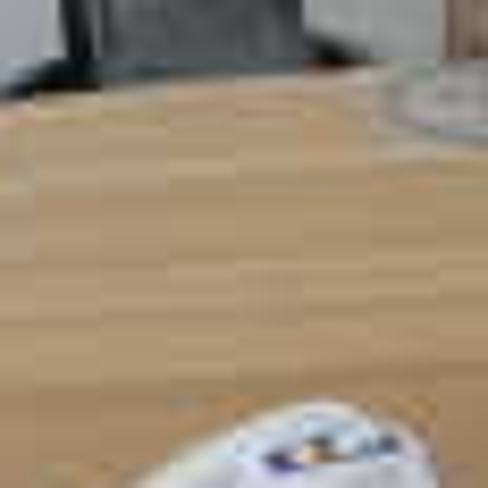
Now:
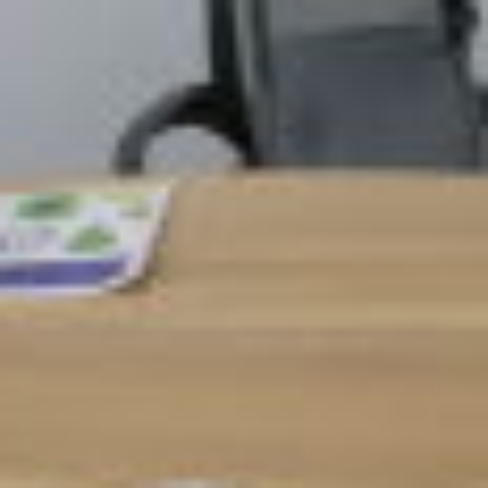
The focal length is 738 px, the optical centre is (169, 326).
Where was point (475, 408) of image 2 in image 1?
[177, 223]
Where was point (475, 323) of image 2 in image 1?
[196, 172]
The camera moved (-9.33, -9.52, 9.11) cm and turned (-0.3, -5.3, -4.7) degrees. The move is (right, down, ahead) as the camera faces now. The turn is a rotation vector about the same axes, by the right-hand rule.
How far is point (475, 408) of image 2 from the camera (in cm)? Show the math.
In image 1: (177, 223)
Lens distortion: too large to triangulate
Depth ≈ 31.7 cm
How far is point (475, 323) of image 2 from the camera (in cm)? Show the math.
In image 1: (196, 172)
Lens distortion: too large to triangulate
Depth ≈ 36.5 cm
